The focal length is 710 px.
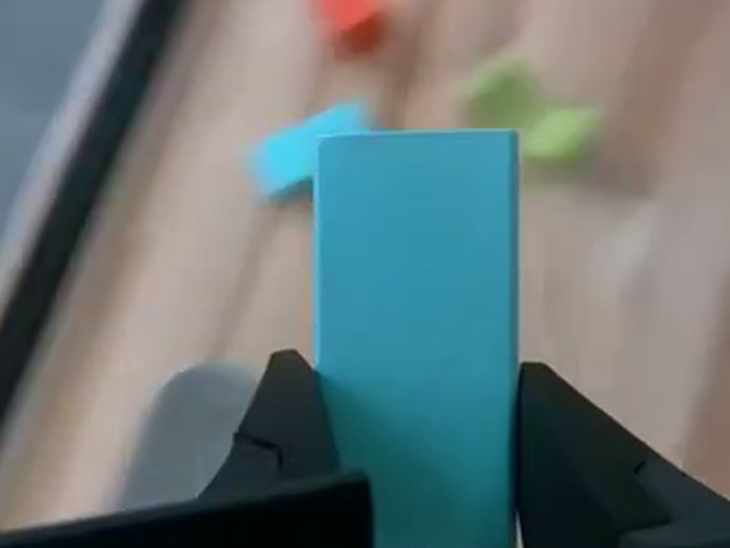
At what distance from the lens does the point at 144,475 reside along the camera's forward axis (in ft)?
0.970

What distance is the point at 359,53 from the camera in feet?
1.257

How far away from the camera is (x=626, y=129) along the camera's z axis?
353 millimetres

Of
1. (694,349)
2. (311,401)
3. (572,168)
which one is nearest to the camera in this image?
(311,401)

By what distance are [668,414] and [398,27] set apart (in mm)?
244

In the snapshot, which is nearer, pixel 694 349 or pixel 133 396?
pixel 694 349

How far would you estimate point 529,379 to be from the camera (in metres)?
0.096

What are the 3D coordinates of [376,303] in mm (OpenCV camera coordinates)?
(2, 4, 101)

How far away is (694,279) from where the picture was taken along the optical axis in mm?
332

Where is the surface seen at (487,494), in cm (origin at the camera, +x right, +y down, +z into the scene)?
(1.7, 3.1, 9.8)

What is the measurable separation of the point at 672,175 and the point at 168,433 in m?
0.267

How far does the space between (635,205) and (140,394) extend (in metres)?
0.268

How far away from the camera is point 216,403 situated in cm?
31.4

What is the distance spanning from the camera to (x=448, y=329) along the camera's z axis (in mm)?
99

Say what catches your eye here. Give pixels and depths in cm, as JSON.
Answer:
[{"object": "cyan bar", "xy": [416, 364], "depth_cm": 10.0}]

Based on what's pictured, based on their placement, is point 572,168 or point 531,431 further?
point 572,168

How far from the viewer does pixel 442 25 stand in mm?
381

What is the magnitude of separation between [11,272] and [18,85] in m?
1.248
